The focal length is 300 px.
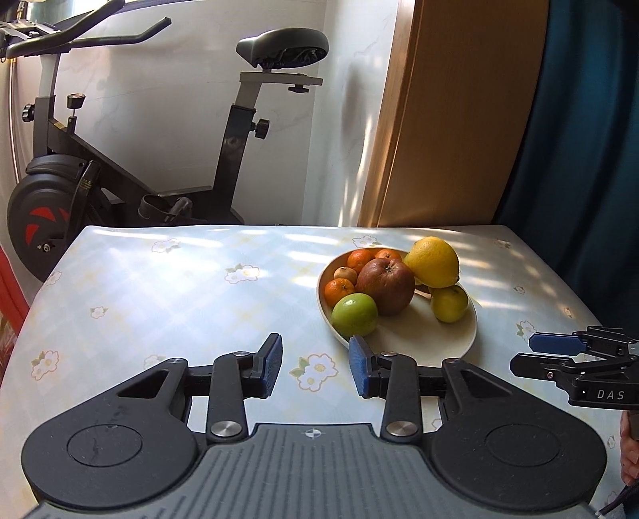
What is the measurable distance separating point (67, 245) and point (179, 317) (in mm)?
711

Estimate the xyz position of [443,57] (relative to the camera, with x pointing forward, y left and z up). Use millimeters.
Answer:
(355, -209, 342)

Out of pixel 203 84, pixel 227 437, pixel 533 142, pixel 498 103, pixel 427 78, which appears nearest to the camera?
pixel 227 437

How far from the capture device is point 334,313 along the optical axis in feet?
0.990

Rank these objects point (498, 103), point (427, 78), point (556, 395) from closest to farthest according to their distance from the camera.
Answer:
point (556, 395) < point (427, 78) < point (498, 103)

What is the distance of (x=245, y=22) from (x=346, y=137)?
54.8 centimetres

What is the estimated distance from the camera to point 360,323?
0.290 metres

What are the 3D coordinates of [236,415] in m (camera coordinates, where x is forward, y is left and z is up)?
(0.067, 0.020, -0.036)

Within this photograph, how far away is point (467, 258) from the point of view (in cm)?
46.7

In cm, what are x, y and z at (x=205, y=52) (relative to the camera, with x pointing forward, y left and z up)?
(72.1, 34.9, 69.8)

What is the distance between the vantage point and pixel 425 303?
14.31 inches

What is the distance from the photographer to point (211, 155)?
96.1 cm

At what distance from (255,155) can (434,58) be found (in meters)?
0.766

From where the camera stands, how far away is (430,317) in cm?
34.6

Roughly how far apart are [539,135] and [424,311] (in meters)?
0.500

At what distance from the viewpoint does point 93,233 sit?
41.6cm

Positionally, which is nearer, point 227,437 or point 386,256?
point 227,437

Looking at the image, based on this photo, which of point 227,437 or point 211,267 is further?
point 211,267

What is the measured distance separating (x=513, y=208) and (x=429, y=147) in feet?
0.992

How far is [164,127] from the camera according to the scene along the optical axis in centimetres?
85.1

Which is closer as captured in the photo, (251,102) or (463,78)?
(463,78)

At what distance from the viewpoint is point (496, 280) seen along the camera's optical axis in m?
0.428

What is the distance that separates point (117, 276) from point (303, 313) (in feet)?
0.859
